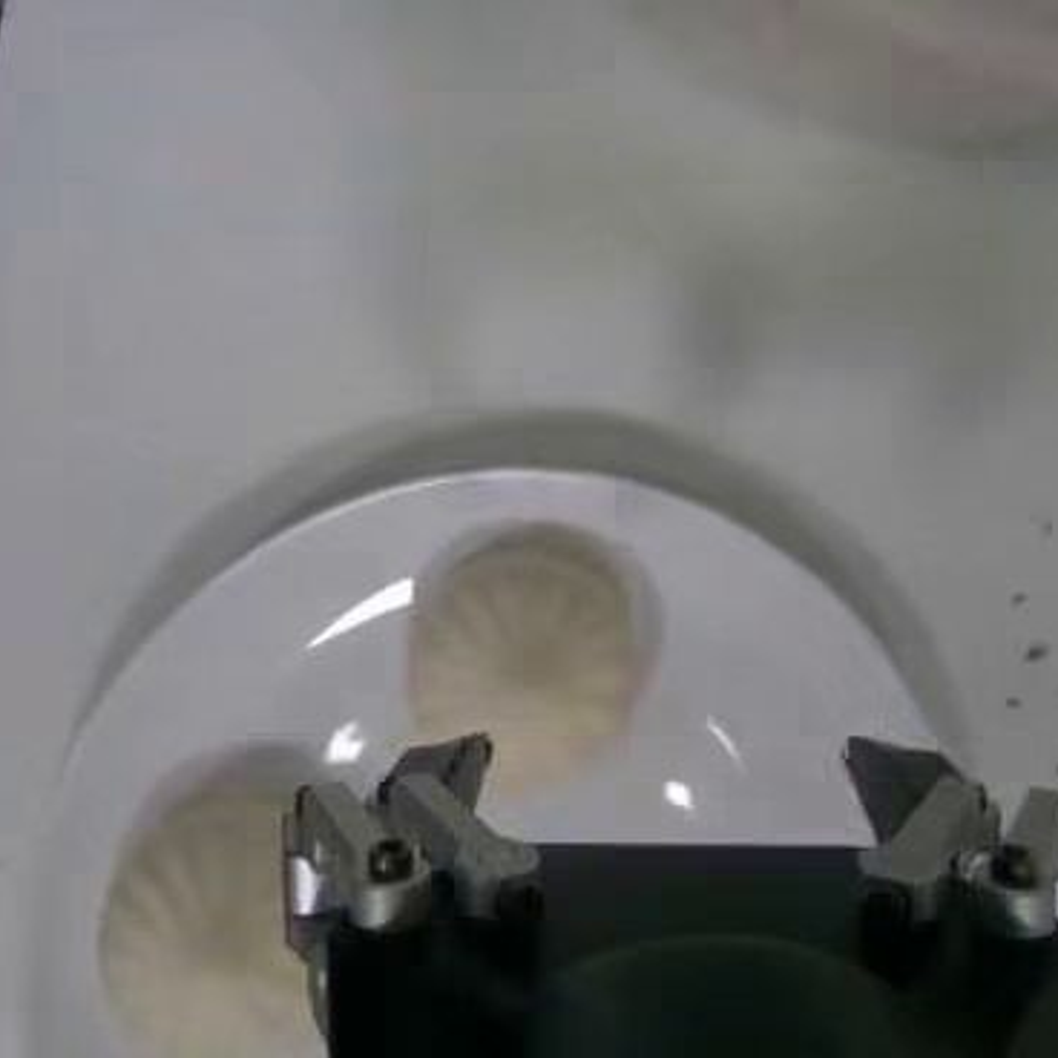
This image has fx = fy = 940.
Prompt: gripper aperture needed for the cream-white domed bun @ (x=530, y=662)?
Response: 3.1in

